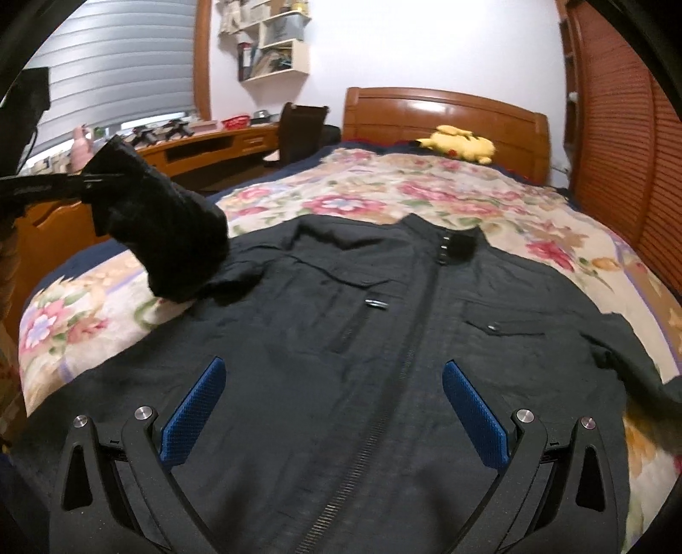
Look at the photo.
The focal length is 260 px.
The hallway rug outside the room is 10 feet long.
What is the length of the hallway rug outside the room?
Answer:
The hallway rug is 10 feet long.
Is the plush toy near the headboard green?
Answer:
No, the plush toy near the headboard is yellow.
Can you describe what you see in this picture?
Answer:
I see a bedroom where a dark zip-up jacket is spread out on a bed with a floral cover, with a wooden headboard, a yellow plush toy, a desk and a window with blinds behind it, and my two gripper fingers with blue pads in the foreground.
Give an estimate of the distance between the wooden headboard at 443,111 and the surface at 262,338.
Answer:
1793 millimeters.
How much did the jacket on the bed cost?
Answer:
I can't tell what the jacket cost from a photo.
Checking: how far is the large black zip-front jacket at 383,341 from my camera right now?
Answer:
257 millimeters.
